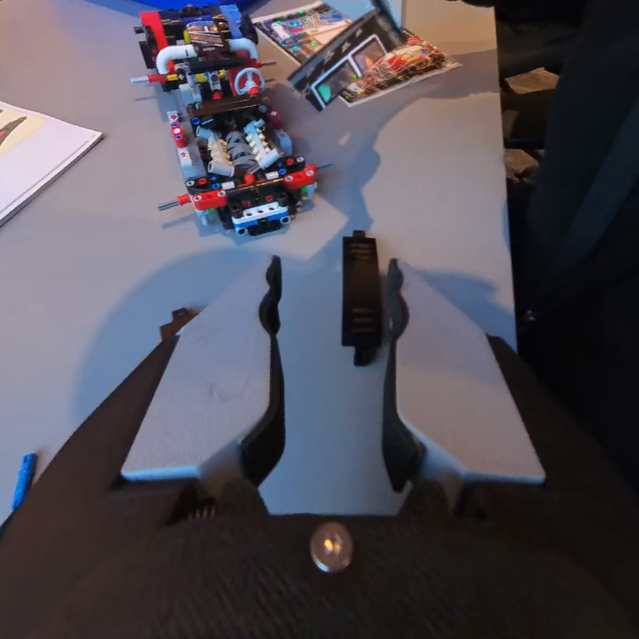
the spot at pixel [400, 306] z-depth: 103 millimeters.
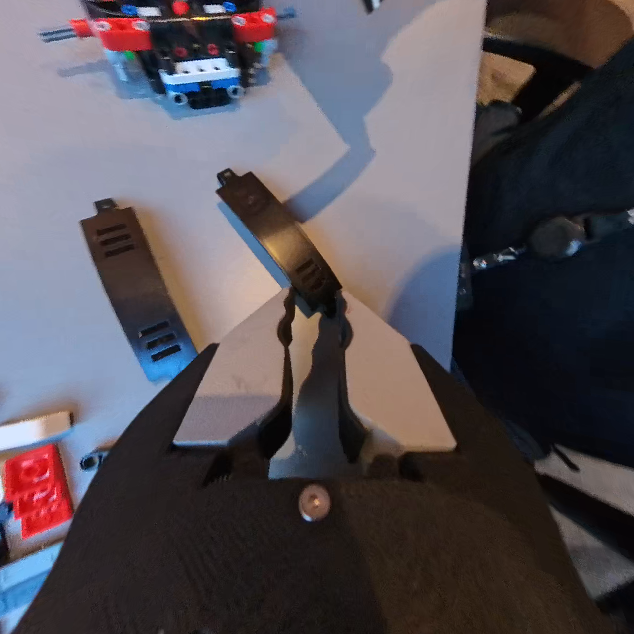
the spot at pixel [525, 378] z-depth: 224 millimeters.
